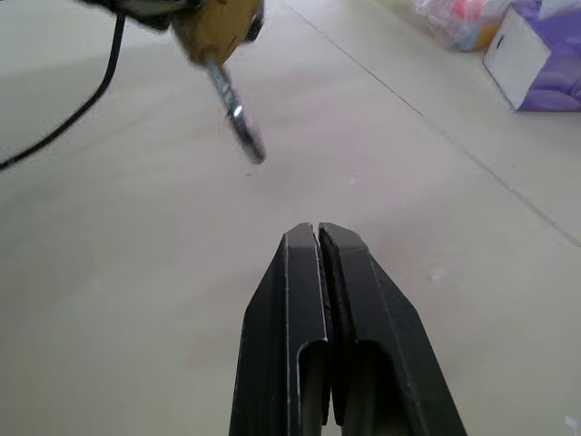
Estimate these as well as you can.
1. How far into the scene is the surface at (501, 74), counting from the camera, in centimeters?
I'd say 34.9 cm.
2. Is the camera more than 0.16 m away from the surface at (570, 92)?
yes
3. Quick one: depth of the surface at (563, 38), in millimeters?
It's roughly 290 mm from the lens.
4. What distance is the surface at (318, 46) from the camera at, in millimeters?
Depth: 402 mm.
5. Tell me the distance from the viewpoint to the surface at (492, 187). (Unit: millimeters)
271 mm.
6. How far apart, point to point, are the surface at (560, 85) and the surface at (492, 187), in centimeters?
It comes to 12.8 cm.
